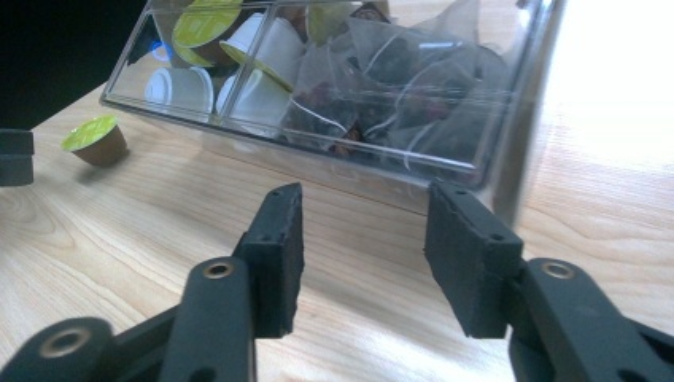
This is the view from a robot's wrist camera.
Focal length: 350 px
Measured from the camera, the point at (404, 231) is 19.7 centimetres away.
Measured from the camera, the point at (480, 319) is 7.5 centimetres away.
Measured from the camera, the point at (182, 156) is 31.3 centimetres away.
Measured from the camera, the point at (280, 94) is 21.2 centimetres away.
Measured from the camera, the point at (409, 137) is 15.2 centimetres away.
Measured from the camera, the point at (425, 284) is 17.3 centimetres away.
